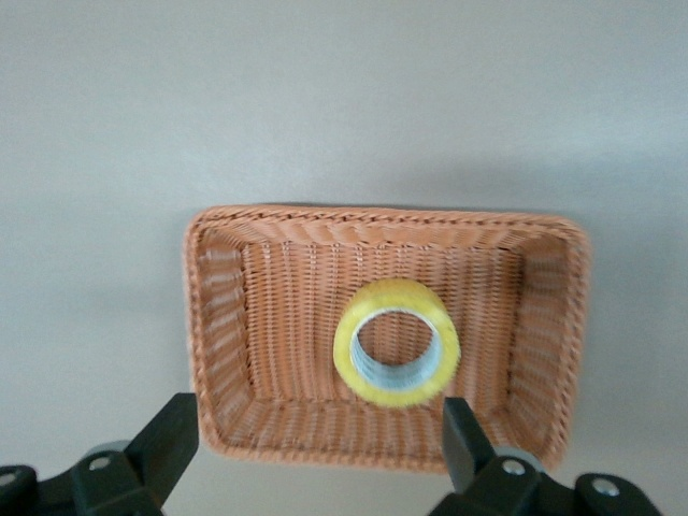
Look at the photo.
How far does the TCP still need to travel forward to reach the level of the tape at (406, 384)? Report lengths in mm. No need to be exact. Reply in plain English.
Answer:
Around 225mm to go.
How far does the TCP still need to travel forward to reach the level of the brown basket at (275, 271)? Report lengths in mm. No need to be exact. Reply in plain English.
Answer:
Around 261mm to go.
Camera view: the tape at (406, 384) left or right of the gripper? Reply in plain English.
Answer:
I'm going with right.
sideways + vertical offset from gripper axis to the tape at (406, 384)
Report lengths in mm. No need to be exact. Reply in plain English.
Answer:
Shift 66mm right and 73mm down.
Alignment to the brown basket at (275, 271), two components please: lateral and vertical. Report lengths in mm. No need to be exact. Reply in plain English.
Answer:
That's 63mm left and 31mm up.
